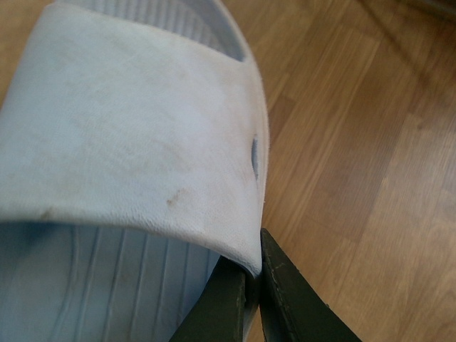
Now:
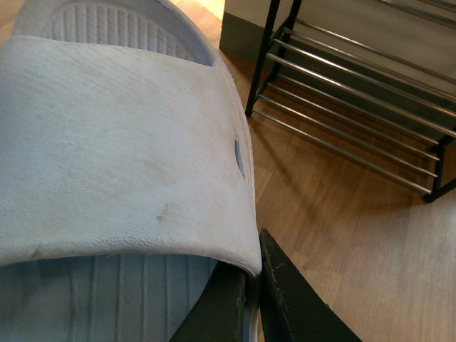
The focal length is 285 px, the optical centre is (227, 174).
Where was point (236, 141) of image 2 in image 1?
moved
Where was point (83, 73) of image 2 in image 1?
moved
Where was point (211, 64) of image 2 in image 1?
moved
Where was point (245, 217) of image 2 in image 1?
moved
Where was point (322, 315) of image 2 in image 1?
on the gripper
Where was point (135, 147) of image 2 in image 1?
moved
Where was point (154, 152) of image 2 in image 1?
moved
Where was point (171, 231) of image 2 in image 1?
moved
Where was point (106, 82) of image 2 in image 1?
moved
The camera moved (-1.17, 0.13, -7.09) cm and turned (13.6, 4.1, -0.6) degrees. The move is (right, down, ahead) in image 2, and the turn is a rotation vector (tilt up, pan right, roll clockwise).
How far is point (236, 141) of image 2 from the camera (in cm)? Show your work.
In image 1: it moved, so can't triangulate
Estimated depth ≈ 9.3 cm
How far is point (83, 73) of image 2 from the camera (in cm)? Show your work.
In image 1: it moved, so can't triangulate
Estimated depth ≈ 7.4 cm
